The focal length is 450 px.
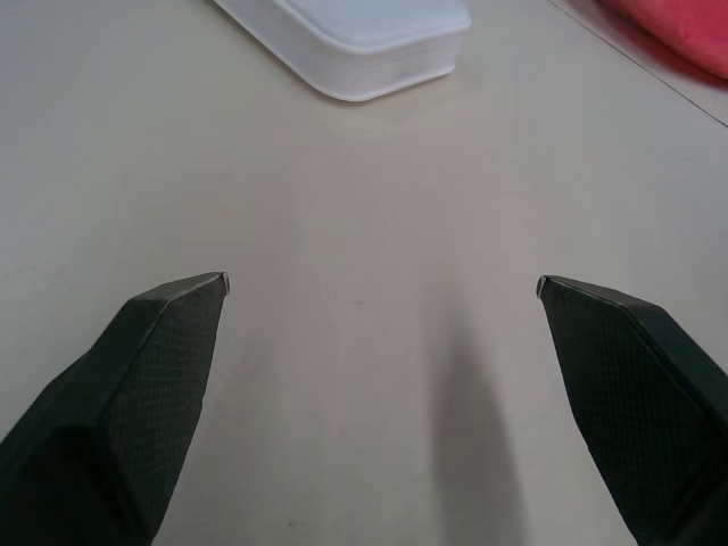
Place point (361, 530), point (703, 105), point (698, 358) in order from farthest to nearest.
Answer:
point (703, 105) → point (361, 530) → point (698, 358)

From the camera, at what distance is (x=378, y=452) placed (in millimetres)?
107

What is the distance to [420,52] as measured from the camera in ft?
0.593

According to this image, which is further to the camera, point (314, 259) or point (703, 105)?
point (703, 105)

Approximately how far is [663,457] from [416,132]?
15.0 centimetres

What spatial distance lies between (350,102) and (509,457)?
0.144 m

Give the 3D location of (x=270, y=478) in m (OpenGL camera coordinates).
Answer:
(-0.019, -0.045, -0.098)

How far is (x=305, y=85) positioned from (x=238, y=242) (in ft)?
0.287

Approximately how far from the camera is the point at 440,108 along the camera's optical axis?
197 mm

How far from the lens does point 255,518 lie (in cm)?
9.2

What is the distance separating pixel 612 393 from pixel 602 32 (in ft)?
1.012

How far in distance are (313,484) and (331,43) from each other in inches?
5.64

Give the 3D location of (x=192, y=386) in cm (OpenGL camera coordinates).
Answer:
(-3.0, -2.1, -8.1)

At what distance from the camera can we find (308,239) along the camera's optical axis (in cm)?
13.9

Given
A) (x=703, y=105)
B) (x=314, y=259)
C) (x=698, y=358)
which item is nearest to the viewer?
(x=698, y=358)

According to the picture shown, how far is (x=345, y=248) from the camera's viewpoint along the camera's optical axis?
0.141 meters

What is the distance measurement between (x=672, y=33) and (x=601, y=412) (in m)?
0.311

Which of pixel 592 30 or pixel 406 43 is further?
pixel 592 30

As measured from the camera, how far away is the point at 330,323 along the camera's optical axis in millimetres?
124

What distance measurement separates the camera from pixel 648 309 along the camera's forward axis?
0.230 feet

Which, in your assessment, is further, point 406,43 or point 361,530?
point 406,43

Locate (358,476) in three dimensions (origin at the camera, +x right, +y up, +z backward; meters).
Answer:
(0.000, -0.047, -0.103)

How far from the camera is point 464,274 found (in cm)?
14.4
